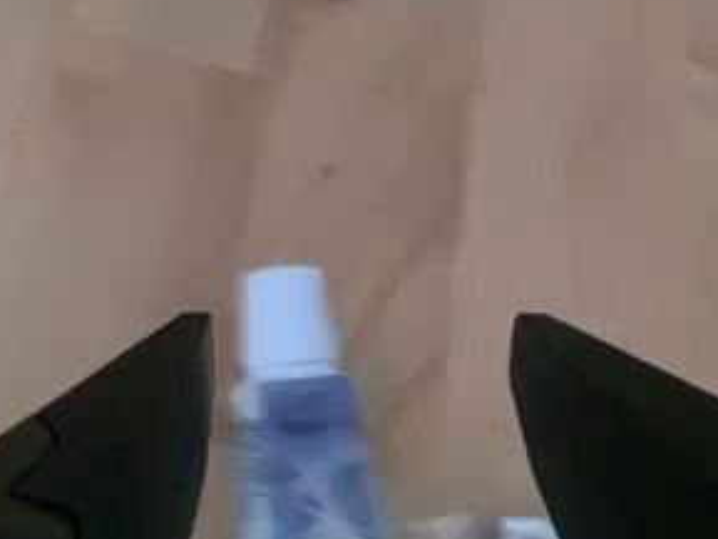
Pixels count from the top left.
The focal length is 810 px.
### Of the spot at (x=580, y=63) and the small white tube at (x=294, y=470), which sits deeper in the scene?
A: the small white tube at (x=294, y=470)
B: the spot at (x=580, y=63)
B

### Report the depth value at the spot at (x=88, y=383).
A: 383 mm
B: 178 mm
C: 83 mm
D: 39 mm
C

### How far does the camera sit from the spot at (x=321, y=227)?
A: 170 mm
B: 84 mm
A

